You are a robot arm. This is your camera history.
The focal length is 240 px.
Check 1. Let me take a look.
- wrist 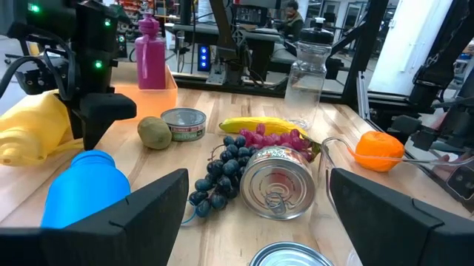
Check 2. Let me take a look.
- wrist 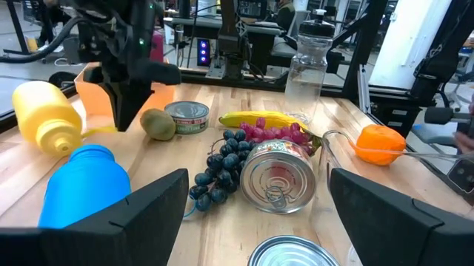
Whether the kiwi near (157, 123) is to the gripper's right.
no
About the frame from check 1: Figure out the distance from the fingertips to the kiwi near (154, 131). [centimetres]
My estimate: 32cm.
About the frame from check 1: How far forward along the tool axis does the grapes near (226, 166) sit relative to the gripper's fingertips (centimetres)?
18cm.
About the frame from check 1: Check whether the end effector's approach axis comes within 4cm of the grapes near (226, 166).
no
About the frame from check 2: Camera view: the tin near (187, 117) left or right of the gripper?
Confirmed: left.
